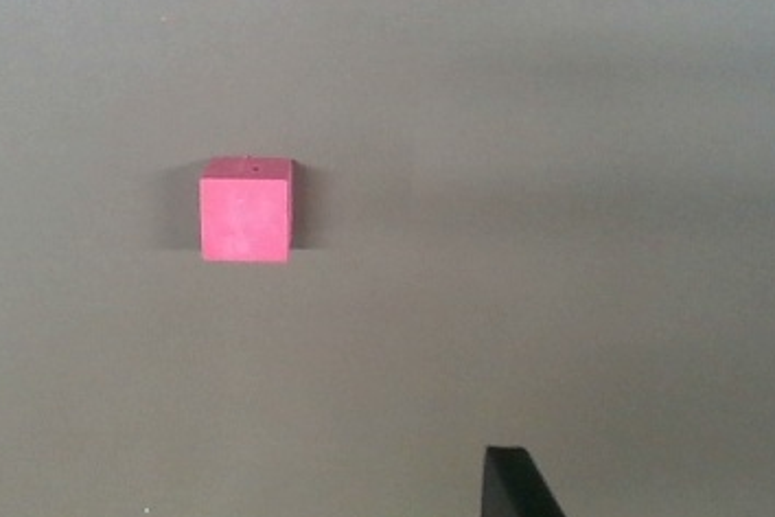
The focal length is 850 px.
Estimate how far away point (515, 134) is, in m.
0.61
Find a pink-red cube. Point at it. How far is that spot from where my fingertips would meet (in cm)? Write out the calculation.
Where the fingertips would meet: at (233, 494), depth ~ 16.4 cm
Pink-red cube: at (244, 191), depth ~ 57.2 cm
Forward = object depth - fingertip depth = 57.2 - 16.4 = 40.8 cm
Right of the fingertips ~ -1.9 cm
Down from the fingertips ~ -5.0 cm
Total distance = sqrt(forward**2 + right**2 + down**2) = sqrt(40.8**2 + (-1.9)**2 + (-5.0)**2) = 41.1 cm
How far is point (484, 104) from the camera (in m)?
0.61
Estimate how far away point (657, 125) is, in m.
0.61
